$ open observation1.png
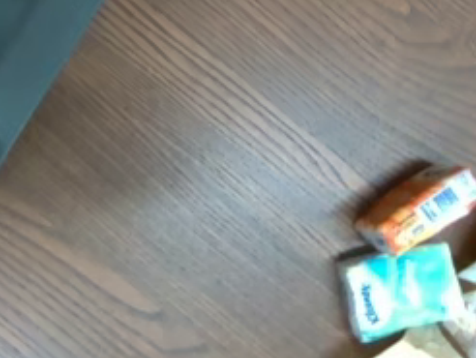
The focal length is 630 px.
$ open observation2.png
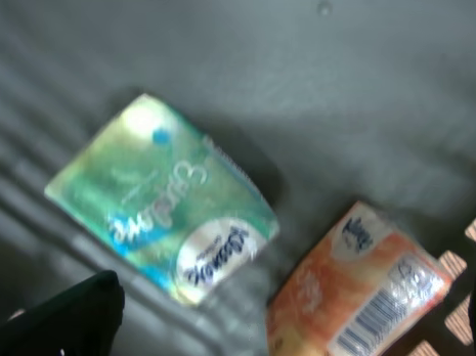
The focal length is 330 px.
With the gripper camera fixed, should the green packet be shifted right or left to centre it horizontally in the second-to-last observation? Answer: left
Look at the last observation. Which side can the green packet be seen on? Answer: left
